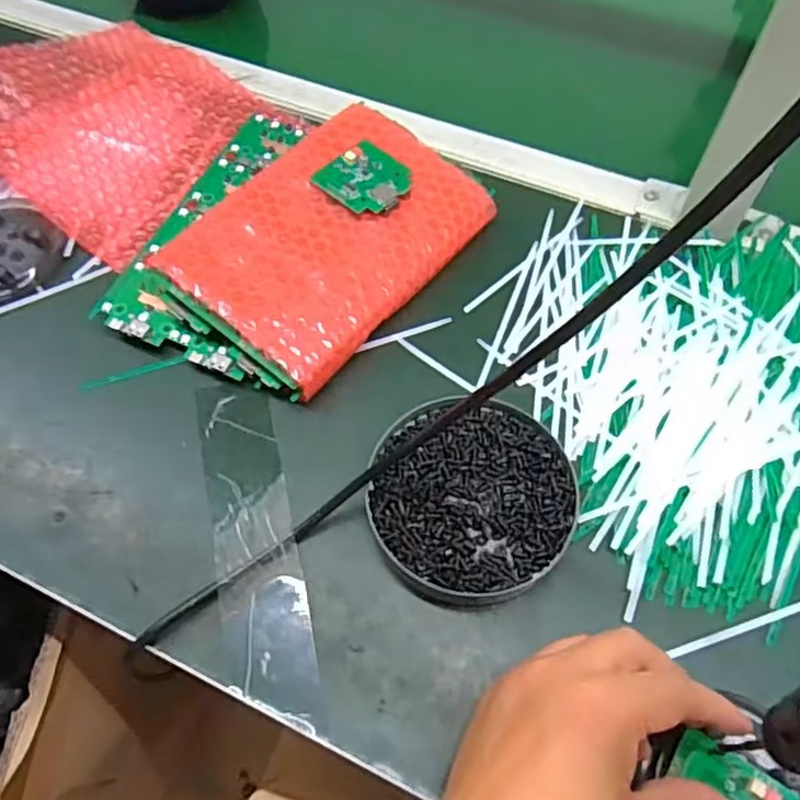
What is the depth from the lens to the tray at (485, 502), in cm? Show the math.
Edges: (365, 498), (580, 498)
True size across the view ≈ 11.9 cm
Size in pixels = 580 - 365 = 215 px
Focal length ≈ 680 px
Distance = focal length * true size / size in pixels = 680 * 11.9 / 215 = 37.6 cm
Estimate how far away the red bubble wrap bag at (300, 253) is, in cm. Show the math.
Edges: (225, 336), (420, 140)
True size across the view ≈ 18.8 cm
Size in pixels = sqrt((420 - 225)^2 + (336 - 140)^2) = 276 px
Distance = focal length * true size / size in pixels = 680 * 18.8 / 276 = 46.3 cm
